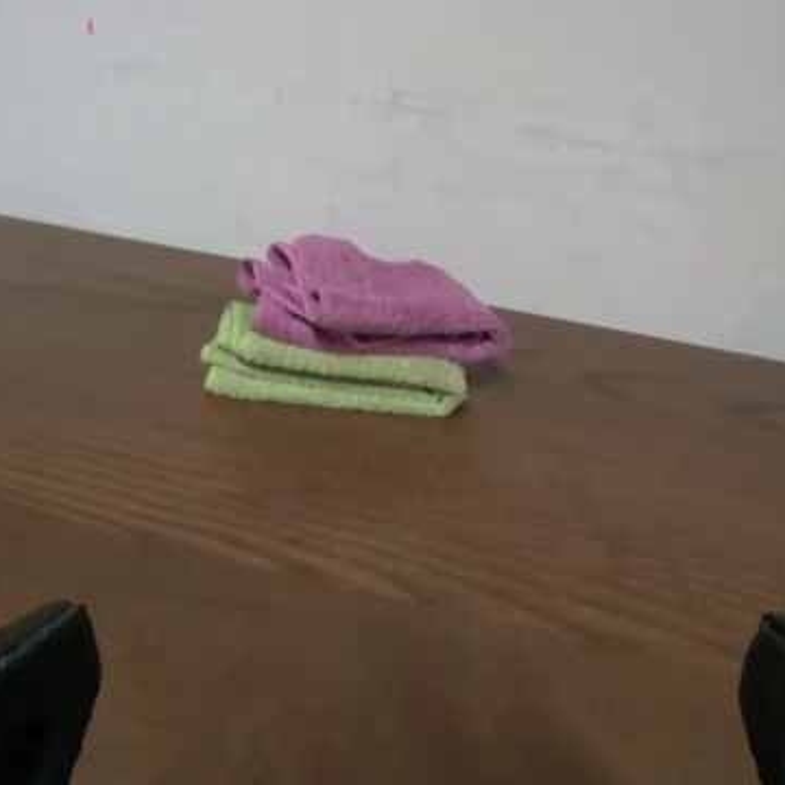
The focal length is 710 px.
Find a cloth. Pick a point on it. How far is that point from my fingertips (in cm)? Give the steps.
Where the fingertips would meet: at (409, 644), depth ≈ 9.5 cm
Cloth: at (275, 371), depth ≈ 43.8 cm
Forward = object depth − fingertip depth = 43.8 − 9.5 = 34.3 cm
Right of the fingertips ≈ -8.6 cm
Down from the fingertips ≈ -4.7 cm
Distance = √(forward² + right² + down²) = √(34.3² + (-8.6)² + (-4.7)²) = 35.7 cm
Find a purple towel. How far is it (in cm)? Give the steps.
Pixel: (349, 304)
Edge pixels: (241, 279), (503, 323)
Apparent size = √((503 − 241)² + (323 − 279)²) = 266 px
True size ≈ 16.9 cm
Distance from the camera = focal length × true size / apparent size = 710 × 16.9 / 266 = 45.1 cm
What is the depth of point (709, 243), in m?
0.597
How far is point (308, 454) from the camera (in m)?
0.408
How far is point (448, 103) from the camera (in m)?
0.586
